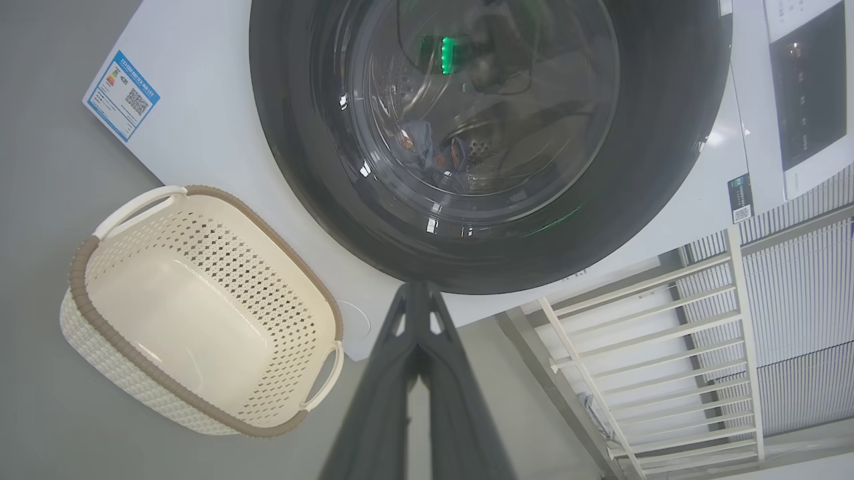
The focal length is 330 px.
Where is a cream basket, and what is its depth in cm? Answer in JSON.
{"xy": [133, 279], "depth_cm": 42.7}
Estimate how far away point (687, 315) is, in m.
1.69
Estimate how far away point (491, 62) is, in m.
0.38
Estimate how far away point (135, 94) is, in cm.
41.0
